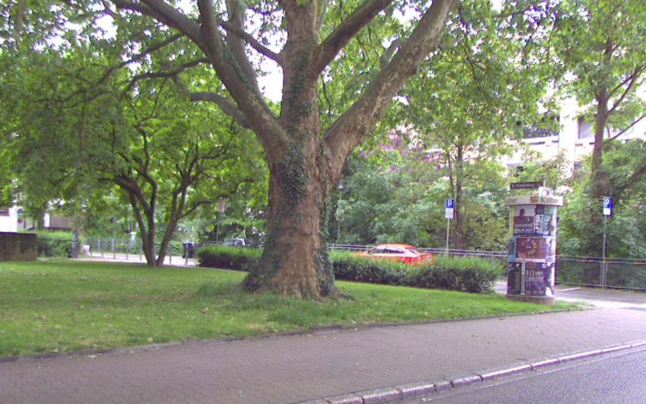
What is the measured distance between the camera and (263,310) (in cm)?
1064

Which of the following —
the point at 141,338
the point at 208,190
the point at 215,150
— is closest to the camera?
the point at 141,338

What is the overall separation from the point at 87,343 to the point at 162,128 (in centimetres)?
1831

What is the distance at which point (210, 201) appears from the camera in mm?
27243

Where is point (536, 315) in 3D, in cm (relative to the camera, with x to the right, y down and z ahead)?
(469, 244, 1391)

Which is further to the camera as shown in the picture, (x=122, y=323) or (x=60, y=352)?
(x=122, y=323)

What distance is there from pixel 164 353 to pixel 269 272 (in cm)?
474

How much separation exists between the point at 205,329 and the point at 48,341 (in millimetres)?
2202

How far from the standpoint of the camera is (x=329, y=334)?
9.61 metres

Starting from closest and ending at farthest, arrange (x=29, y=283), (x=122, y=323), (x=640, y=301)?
(x=122, y=323) → (x=29, y=283) → (x=640, y=301)

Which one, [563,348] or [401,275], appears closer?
[563,348]

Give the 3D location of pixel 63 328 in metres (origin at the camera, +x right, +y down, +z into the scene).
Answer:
(-3.49, 1.63, 8.01)

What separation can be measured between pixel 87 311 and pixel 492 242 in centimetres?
2467

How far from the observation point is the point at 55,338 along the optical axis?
749 cm

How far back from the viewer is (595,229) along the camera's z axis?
26252 millimetres

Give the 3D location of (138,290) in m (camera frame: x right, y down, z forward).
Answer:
(-4.09, 1.88, 13.34)

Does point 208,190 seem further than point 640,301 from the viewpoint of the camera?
Yes

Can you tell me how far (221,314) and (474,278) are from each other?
12492 millimetres

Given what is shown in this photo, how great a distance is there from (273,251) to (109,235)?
42.0 m

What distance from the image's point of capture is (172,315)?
9.80 m

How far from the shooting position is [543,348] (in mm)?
9535

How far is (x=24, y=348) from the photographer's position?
6.93 m

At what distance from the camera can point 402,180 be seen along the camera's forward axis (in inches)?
1539
